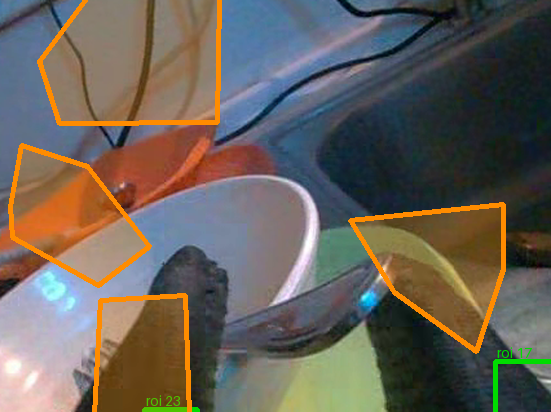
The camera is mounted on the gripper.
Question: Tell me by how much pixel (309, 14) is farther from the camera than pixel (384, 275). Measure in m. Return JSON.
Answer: {"result_m": 0.472}

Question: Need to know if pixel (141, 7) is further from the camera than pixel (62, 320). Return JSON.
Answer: {"result": true}

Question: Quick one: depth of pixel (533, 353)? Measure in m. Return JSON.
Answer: {"result_m": 0.178}

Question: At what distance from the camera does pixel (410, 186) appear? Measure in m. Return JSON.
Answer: {"result_m": 0.519}

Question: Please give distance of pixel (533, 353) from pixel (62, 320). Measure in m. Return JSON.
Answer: {"result_m": 0.196}

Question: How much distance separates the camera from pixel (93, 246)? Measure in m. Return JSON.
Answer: {"result_m": 0.253}

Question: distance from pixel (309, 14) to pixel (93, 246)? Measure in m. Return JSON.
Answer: {"result_m": 0.392}

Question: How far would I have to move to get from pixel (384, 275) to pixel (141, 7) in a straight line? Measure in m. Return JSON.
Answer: {"result_m": 0.487}

